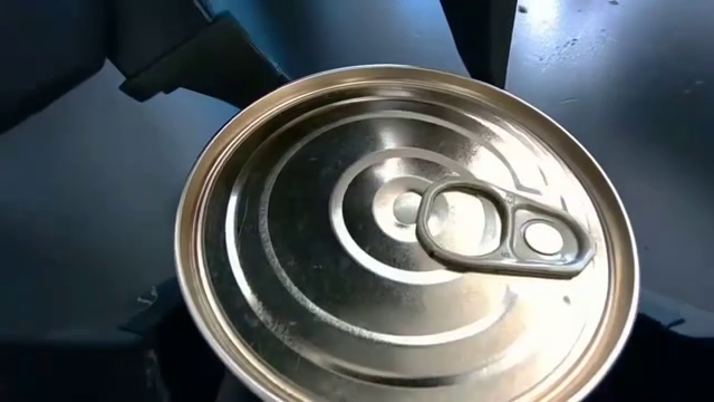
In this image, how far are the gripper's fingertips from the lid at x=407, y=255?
3.5 cm

